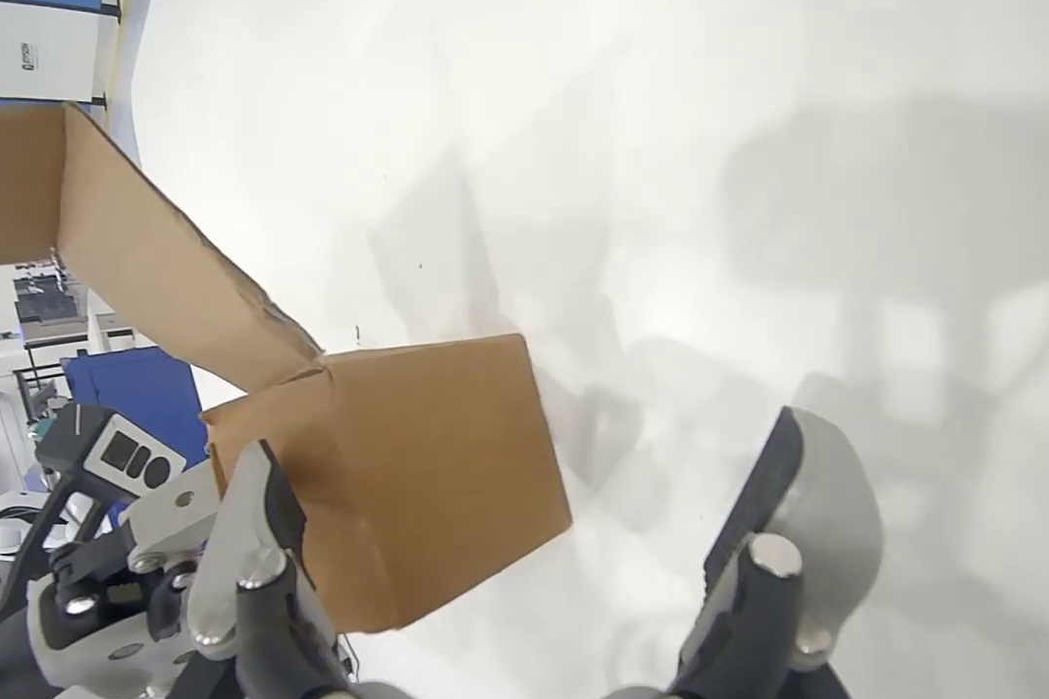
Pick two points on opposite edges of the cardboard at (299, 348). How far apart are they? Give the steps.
Real size ≈ 17.5 cm
Edges: (65, 106), (509, 565)
Size in the image = √((509 - 65)² + (565 - 106)²) = 639 px
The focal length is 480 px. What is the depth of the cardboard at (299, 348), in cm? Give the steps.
Distance = focal length × real size / size in the image = 480 × 17.5 / 639 = 13.1 cm
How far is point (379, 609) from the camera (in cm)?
13.6
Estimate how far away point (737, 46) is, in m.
0.111
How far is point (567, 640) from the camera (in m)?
0.203
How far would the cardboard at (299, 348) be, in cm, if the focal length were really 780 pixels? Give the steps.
Distance = focal length × real size / size in the image = 780 × 17.5 / 639 = 21.4 cm
